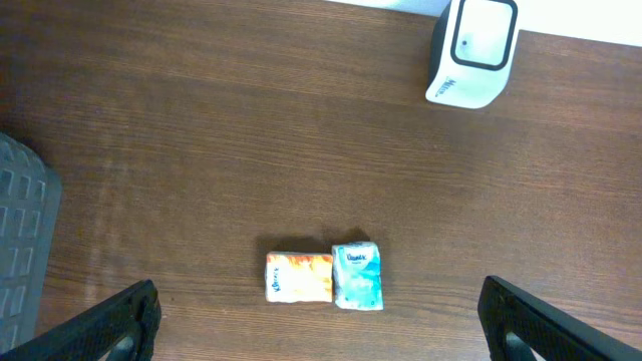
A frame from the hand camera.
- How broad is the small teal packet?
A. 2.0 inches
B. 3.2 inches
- A
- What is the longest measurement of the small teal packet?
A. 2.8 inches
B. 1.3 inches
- A
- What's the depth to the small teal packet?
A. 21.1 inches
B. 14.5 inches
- B
